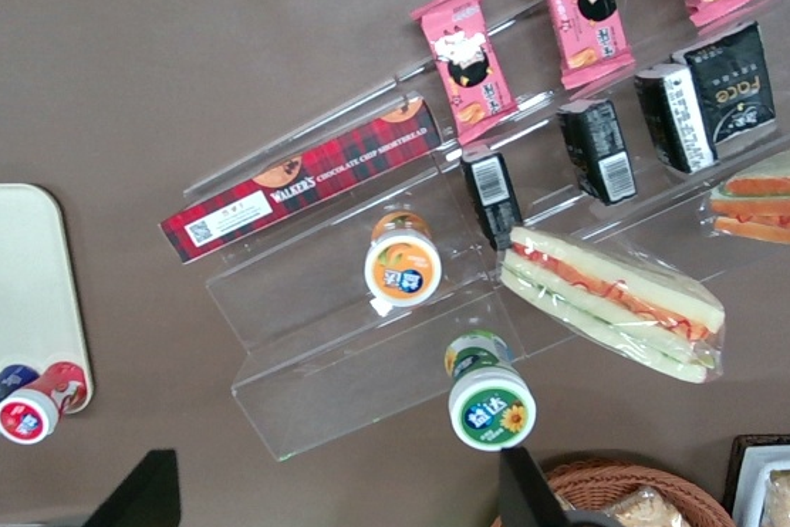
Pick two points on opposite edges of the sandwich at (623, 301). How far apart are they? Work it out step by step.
Real size ≈ 14.3 cm
Edges: (510, 250), (718, 344)
Size in pixels = √((718 - 510)² + (344 - 250)²) = 228 px
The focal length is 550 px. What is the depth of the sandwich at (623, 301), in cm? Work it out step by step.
Depth = focal length × real size / size in pixels = 550 × 14.3 / 228 = 34.5 cm
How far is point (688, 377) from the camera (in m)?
0.32
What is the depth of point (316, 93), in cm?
52.4
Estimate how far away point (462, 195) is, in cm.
49.7
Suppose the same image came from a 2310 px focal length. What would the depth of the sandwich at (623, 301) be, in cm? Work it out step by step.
Depth = focal length × real size / size in pixels = 2310 × 14.3 / 228 = 144.9 cm
